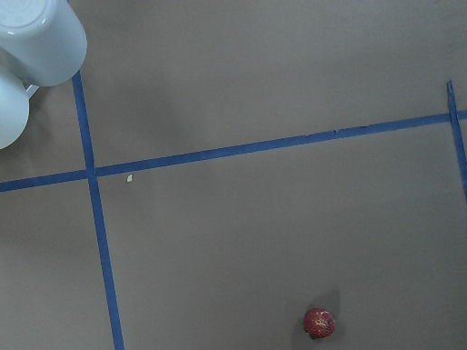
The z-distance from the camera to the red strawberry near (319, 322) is 42 centimetres.
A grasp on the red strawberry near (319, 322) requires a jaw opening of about 3 centimetres.
